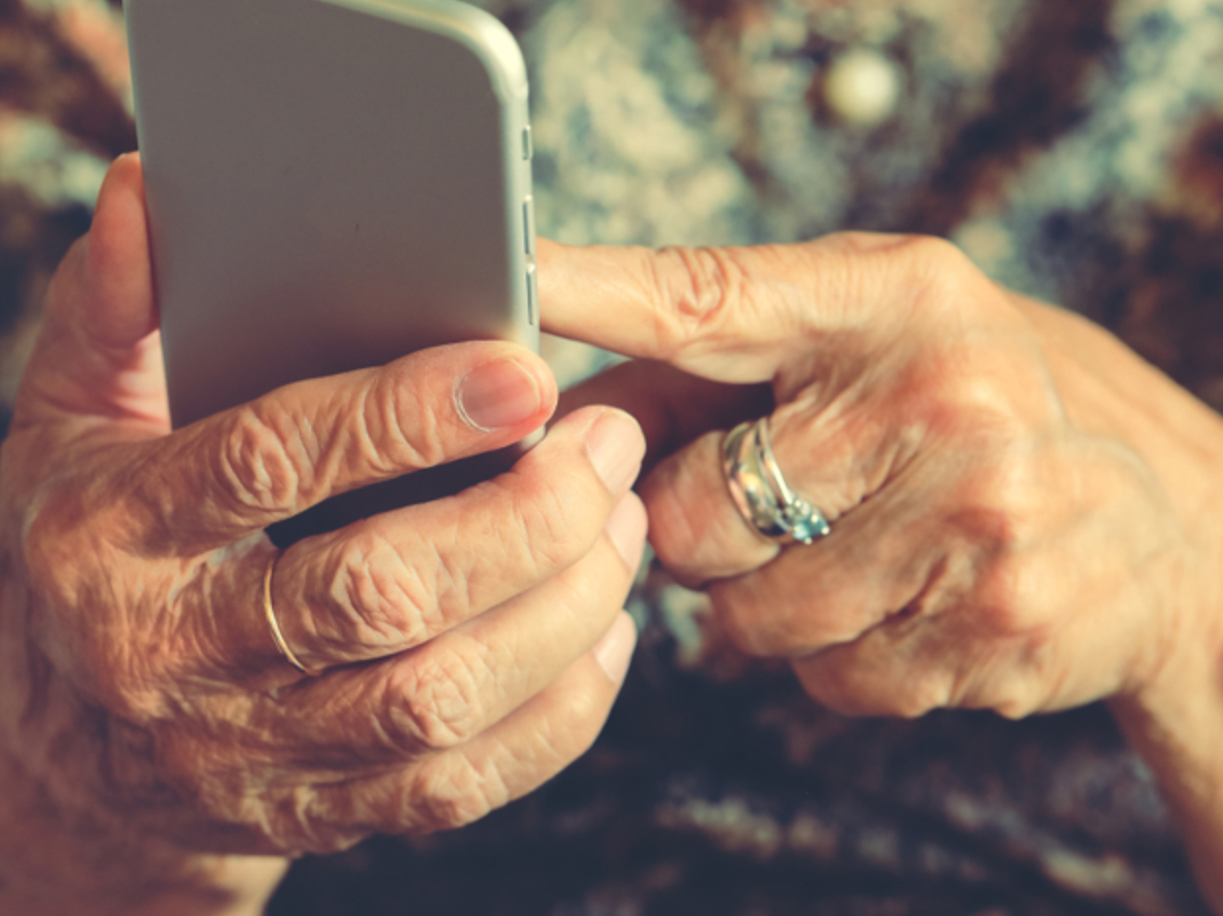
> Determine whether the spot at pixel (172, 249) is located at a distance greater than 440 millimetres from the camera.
nope
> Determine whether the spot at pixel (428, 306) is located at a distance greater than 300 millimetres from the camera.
nope
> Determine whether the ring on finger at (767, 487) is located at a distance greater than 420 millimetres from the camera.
nope
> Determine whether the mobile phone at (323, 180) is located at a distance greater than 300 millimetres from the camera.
nope
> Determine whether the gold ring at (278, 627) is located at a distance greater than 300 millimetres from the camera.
nope
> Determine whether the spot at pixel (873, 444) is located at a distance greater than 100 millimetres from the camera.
yep
